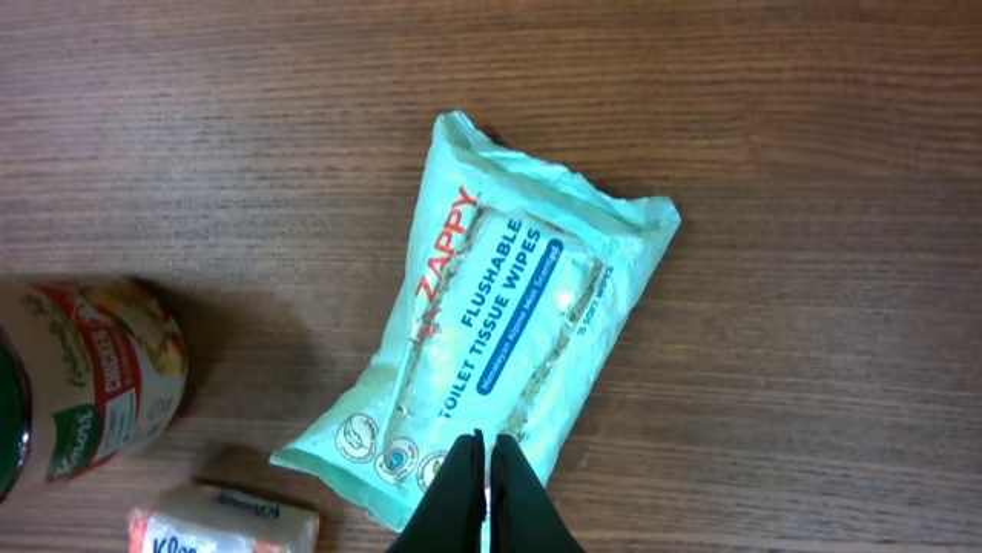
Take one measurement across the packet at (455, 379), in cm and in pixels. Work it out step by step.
Actual size ≈ 11.8 cm
Opposite edges: (385, 525), (560, 166)
Apparent size = sqrt((560 - 385)^2 + (525 - 166)^2) = 399 px
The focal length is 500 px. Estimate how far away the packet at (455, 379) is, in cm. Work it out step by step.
Distance from the camera = focal length * actual size / apparent size = 500 * 11.8 / 399 = 14.8 cm
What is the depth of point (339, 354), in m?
0.175
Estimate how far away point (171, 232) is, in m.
0.179
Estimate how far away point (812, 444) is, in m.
0.162
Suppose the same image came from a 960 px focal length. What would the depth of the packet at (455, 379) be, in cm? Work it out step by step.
Distance from the camera = focal length * actual size / apparent size = 960 * 11.8 / 399 = 28.4 cm
